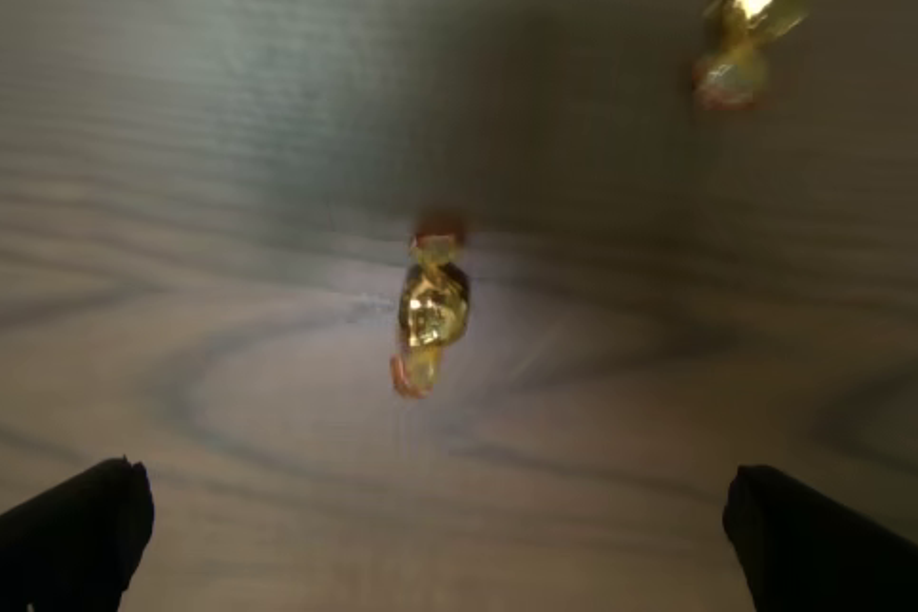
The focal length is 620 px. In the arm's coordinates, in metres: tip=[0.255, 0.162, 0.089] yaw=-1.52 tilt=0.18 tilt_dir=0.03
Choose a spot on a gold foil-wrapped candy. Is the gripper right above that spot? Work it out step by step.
Gold foil-wrapped candy: pixel (432, 308)
Spot straight below the gripper: (449, 281)
Offset right in the image ≈ -0.004 m
Offset up in the image ≈ -0.008 m
Image right, in the arm's axes = (cos(yaw), sin(yaw)) = (cos(-1.52), sin(-1.52)) = (0.051, -0.999)
Image up, in the arm's axes = (-sin(yaw), cos(yaw)) = (0.999, 0.051)
Move = offset right * image right + offset up * image up = -0.004 * (0.051, -0.999) + (-0.008) * (0.999, 0.051) = (-0.008, 0.004) m
Goal = tip + move = (0.255, 0.162) + (-0.008, 0.004) = (0.247, 0.166) m
Length of the move = sqrt((-0.008)^2 + 0.004^2) = 0.009 m
Lined up (within 0.02 m)? 0.009 < 0.02, so yes
